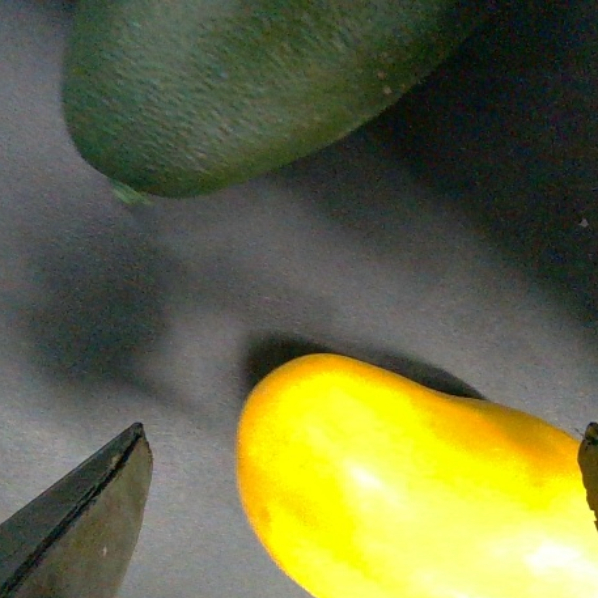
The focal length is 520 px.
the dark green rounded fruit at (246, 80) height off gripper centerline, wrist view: Up: 6.2 cm
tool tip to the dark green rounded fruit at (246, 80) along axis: 1.0 cm
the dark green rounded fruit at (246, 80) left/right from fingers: Left: 1.8 cm
